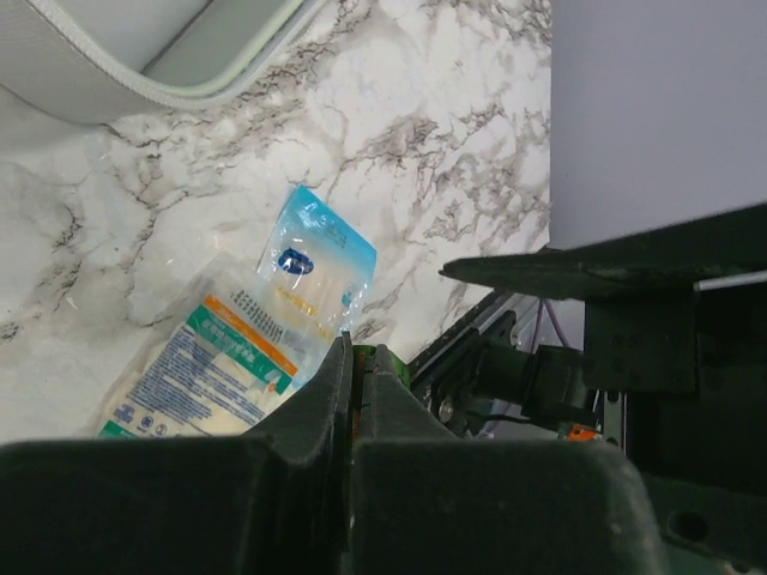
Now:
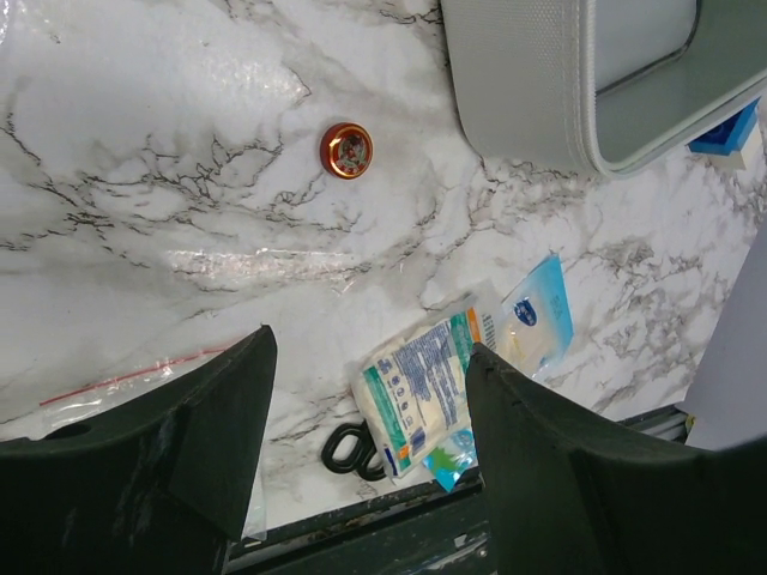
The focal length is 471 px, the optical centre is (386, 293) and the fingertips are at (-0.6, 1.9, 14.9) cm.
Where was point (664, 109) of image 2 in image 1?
out of view
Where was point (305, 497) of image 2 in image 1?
out of view
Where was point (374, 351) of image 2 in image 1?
[103, 405]
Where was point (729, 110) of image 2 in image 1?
out of view
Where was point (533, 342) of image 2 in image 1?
[321, 287]
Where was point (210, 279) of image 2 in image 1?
out of view
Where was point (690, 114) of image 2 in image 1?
out of view
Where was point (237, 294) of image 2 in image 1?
out of view
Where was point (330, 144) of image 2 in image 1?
out of view
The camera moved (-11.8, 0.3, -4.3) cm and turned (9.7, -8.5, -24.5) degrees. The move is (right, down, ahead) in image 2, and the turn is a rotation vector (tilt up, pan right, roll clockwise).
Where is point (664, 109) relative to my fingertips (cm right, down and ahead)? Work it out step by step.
In image 1: out of view, so can't triangulate
Depth ≈ 27.1 cm
Right of the camera ≈ 16.2 cm
Down from the camera ≈ -10.7 cm
From the fingertips = (right, down, depth) - fingertips = (16.2, -10.7, 27.1) - (-0.6, 1.9, 14.9) = (16.8, -12.6, 12.2) cm
Between the fingers? no
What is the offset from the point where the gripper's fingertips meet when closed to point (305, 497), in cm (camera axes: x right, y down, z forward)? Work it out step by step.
In image 1: out of view, so can't triangulate
Depth ≈ 29.6 cm
Right of the camera ≈ -5.2 cm
Down from the camera ≈ 13.0 cm
From the fingertips = (right, down, depth) - fingertips = (-5.2, 13.0, 29.6) - (-0.6, 1.9, 14.9) = (-4.6, 11.1, 14.7) cm
Between the fingers? no
